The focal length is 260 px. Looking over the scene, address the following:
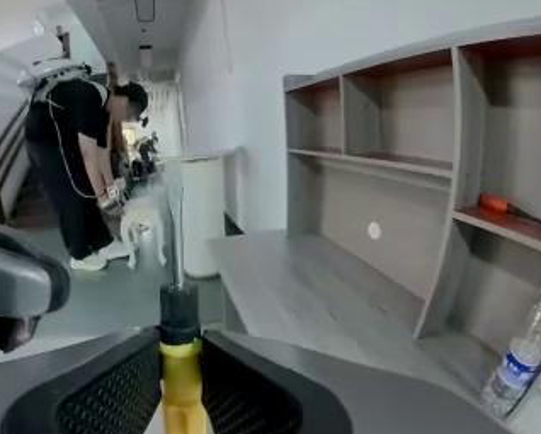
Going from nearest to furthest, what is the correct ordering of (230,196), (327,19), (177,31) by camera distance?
(327,19) < (230,196) < (177,31)

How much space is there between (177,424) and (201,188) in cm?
129.1

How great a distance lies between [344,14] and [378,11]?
0.147m

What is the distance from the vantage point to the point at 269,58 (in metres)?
1.206

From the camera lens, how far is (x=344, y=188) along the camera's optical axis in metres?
0.891

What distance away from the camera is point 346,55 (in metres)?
0.763

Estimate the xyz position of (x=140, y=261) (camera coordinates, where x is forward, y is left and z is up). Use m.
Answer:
(1.668, 0.914, -0.336)

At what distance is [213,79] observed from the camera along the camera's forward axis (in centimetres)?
209.1

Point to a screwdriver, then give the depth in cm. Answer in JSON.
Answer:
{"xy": [182, 409], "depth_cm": 9.9}

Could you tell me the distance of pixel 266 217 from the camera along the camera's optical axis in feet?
5.249

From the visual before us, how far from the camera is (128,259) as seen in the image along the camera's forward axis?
166.8cm

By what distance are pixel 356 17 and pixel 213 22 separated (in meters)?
1.701

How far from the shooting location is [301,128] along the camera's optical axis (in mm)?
941

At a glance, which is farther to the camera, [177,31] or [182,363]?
[177,31]

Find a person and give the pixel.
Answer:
(80, 176)

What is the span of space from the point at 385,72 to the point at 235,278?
0.664m

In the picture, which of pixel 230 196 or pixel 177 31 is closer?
pixel 230 196

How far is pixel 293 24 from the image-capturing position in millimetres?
952

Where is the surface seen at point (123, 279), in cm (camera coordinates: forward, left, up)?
(141.9, 90.5, -42.1)
